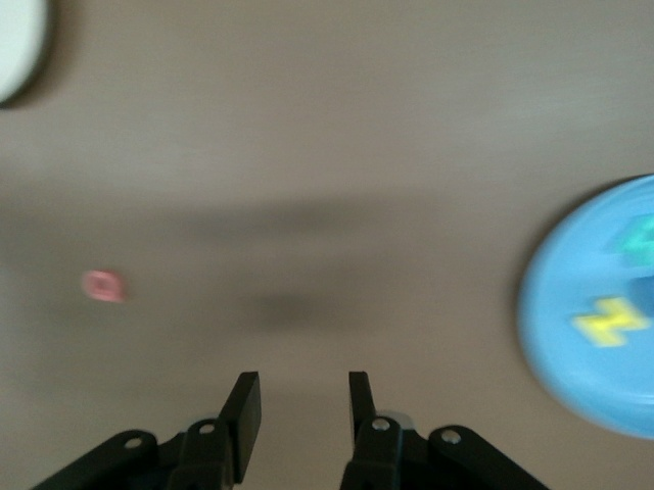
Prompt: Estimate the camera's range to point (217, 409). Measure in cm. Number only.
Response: 40.5

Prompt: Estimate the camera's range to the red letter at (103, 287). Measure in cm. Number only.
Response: 40.0

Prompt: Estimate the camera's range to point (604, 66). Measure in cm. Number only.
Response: 27.1

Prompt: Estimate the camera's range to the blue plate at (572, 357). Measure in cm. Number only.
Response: 30.7

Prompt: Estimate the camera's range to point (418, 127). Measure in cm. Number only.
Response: 30.6

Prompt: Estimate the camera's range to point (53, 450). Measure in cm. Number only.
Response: 47.3

